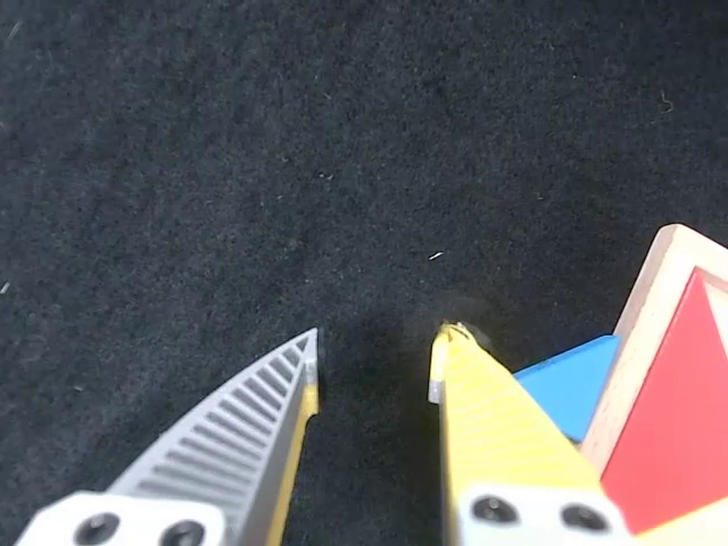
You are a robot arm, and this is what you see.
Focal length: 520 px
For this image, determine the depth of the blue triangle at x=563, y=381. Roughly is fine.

15 centimeters.

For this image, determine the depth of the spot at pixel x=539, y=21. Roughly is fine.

17 centimeters.

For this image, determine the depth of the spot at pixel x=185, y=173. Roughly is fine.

15 centimeters.

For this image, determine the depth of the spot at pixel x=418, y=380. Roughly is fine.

15 centimeters.

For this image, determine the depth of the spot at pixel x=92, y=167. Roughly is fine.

15 centimeters.

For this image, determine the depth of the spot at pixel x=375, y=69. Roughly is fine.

16 centimeters.

